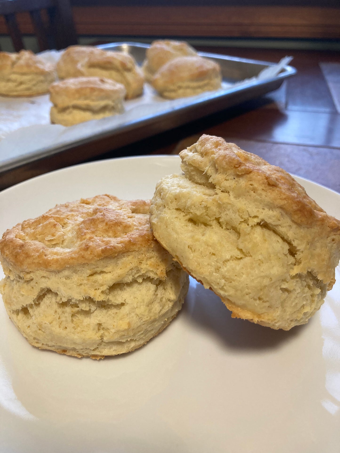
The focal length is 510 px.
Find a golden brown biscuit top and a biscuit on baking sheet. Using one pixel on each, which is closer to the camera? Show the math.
Golden brown biscuit top: pixel (85, 90), depth ~ 39.2 cm
Biscuit on baking sheet: pixel (102, 67), depth ~ 46.8 cm
Compare the depths: 39.2 < 46.8
Closer: golden brown biscuit top
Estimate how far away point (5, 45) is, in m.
0.698
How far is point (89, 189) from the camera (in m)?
0.303
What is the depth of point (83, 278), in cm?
23.4
